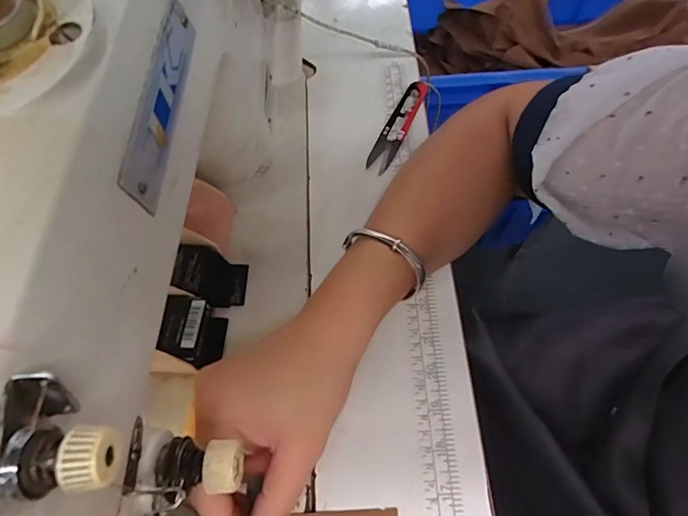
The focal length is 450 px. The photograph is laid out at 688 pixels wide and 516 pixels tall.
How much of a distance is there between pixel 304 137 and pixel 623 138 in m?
0.26

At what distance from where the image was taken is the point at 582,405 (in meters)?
0.44

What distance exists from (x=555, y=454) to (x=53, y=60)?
42.2cm

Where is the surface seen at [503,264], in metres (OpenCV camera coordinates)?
(0.378, 0.016, 1.072)

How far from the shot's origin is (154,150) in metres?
0.18

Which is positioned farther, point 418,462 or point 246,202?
point 246,202

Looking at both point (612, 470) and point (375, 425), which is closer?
point (375, 425)

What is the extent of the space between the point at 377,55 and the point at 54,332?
40.1cm

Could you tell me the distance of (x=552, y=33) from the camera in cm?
56.0

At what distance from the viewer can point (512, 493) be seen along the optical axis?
39.4 centimetres

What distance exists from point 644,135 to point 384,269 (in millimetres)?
164

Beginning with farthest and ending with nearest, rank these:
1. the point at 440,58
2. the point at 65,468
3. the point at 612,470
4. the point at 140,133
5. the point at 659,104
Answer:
the point at 440,58
the point at 612,470
the point at 659,104
the point at 140,133
the point at 65,468

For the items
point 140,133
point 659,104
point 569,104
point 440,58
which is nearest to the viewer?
point 140,133

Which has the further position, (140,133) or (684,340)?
(684,340)

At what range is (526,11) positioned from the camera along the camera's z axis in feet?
1.76

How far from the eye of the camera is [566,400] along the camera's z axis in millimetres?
447

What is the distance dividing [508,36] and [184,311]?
522 millimetres

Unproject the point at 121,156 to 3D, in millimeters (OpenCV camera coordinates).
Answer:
(-80, -37, 163)

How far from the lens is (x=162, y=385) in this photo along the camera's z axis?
32.5 cm

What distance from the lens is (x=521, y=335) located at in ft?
1.68

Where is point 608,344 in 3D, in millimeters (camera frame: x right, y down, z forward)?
(278, 91, 474)

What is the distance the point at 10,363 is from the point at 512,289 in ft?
3.55

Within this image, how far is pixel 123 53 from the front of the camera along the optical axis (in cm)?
17.3
